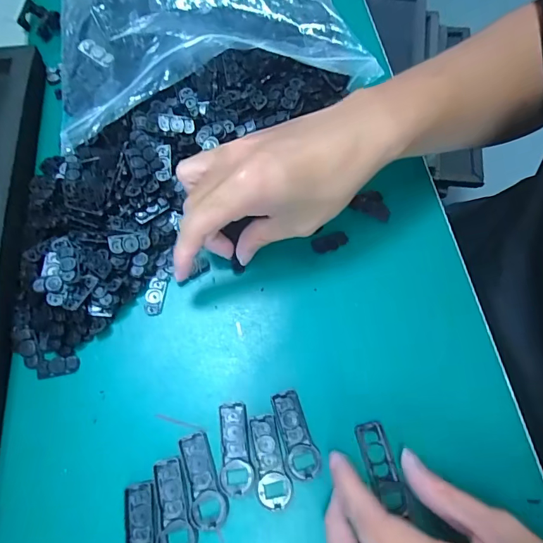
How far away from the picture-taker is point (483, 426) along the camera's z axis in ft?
0.88

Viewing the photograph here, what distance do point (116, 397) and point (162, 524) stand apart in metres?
0.08

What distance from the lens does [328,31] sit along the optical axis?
33.9 centimetres

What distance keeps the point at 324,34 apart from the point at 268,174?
183mm

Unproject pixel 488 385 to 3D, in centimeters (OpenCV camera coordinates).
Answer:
(15.0, 7.8, 27.9)

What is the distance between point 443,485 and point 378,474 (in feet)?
0.13

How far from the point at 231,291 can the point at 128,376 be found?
0.306ft

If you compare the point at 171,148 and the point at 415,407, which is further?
the point at 171,148

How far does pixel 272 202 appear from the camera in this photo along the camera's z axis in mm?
243

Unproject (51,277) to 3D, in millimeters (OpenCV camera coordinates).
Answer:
(-153, 4, 281)

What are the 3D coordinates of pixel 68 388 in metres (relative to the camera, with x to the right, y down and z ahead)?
(-0.138, 0.080, 0.276)

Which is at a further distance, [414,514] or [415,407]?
[415,407]

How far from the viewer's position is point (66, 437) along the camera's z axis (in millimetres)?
265

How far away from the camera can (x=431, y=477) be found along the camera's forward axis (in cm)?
23.6

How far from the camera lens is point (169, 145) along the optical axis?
320 mm

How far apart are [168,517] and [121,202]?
0.706 ft

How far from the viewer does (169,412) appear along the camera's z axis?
27.0cm

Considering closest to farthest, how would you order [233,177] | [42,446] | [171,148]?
[233,177]
[42,446]
[171,148]

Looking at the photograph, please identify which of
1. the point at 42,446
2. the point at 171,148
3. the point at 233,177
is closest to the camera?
the point at 233,177

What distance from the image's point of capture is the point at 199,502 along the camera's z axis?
0.812ft

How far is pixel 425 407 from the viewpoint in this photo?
27.4 cm

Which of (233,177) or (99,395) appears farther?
(99,395)

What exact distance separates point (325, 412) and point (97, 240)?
200mm
